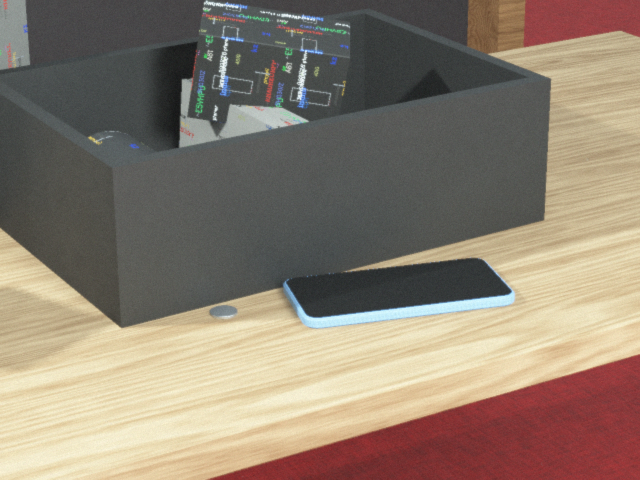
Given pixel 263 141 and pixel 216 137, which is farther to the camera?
pixel 216 137

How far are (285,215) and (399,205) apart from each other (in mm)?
102

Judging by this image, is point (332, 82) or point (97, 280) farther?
point (332, 82)

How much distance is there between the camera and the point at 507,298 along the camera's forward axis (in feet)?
3.96

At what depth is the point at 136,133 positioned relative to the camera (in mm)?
1422

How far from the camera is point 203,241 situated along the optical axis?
1.19 meters

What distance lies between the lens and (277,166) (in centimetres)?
120.7

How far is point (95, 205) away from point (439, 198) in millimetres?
279

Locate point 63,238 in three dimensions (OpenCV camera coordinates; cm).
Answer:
(-19.0, -0.1, 124.0)

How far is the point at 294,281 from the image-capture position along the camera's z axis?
4.048 ft

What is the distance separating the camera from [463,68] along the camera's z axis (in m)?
1.40

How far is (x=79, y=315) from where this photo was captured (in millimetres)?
1201

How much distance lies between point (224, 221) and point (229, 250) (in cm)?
2.3

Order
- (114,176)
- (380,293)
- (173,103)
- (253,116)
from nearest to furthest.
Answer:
1. (114,176)
2. (380,293)
3. (253,116)
4. (173,103)

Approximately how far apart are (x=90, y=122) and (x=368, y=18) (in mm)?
277

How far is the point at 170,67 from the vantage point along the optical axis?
141.9 cm

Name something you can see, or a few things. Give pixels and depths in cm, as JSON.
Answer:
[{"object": "coin", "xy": [223, 312], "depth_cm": 119.9}, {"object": "phone", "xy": [396, 292], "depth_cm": 121.5}]

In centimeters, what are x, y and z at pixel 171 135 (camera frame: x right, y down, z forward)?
(-12.8, -9.0, 144.1)
